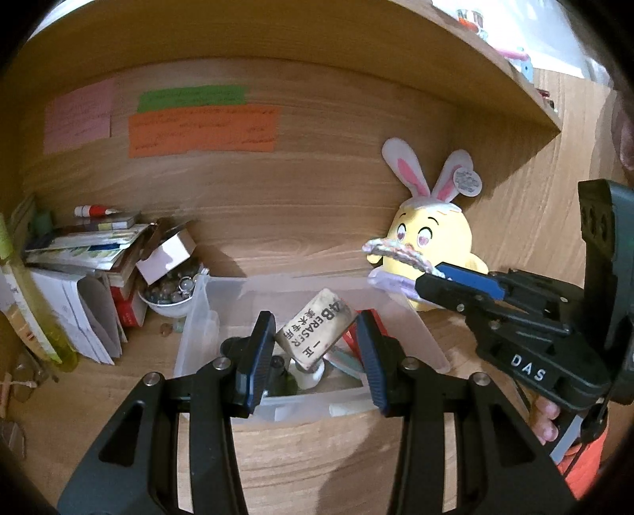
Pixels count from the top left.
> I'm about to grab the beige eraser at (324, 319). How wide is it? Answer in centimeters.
2.3 cm
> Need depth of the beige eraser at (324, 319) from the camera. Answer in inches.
4.6 in
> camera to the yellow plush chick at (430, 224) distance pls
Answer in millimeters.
315 mm
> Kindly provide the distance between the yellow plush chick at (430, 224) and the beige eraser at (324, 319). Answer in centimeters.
26.3 cm
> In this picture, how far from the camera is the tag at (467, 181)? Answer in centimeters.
32.2 cm
